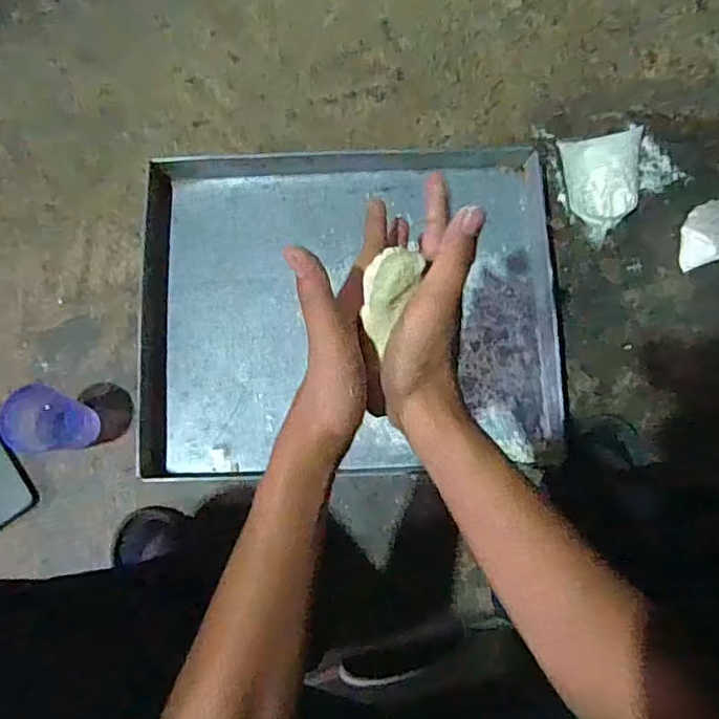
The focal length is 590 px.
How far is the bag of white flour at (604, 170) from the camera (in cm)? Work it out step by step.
Edge pixels: (599, 136), (599, 226)
True size ≈ 12.1 cm
Size in the image = 226 - 136 = 90 px
Depth = focal length × true size / size in the image = 590 × 12.1 / 90 = 79.3 cm
